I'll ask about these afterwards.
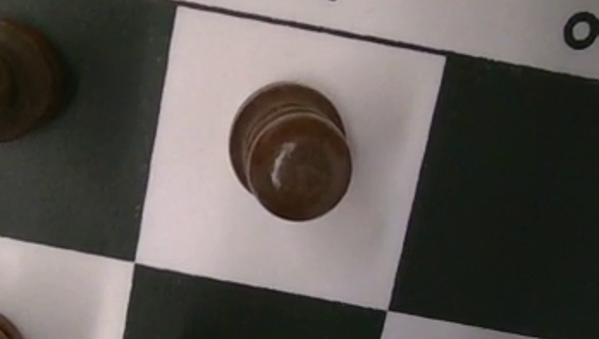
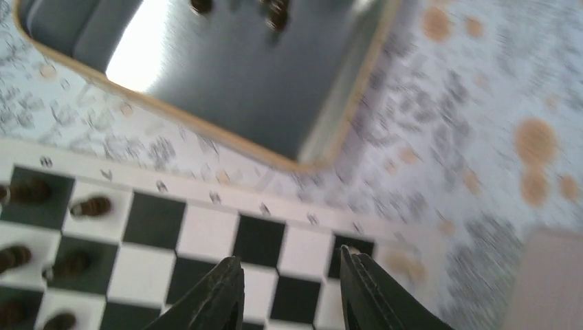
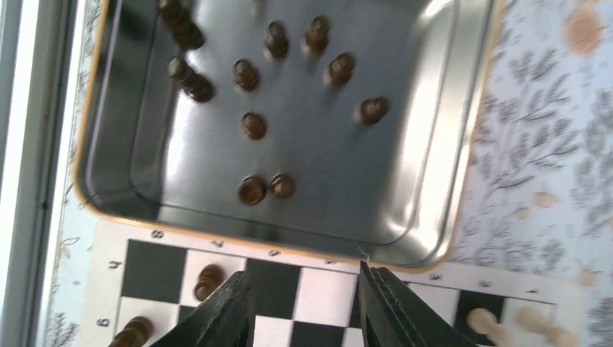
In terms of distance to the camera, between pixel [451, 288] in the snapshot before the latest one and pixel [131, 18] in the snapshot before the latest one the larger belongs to pixel [451, 288] in the snapshot before the latest one.
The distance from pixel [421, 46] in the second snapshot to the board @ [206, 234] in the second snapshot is 23.1 cm.
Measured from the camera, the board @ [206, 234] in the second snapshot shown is 21.0 cm away.
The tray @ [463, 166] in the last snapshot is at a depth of 15.9 cm.
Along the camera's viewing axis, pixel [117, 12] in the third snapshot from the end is 9.8 cm out.
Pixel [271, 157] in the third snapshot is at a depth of 19.6 cm.
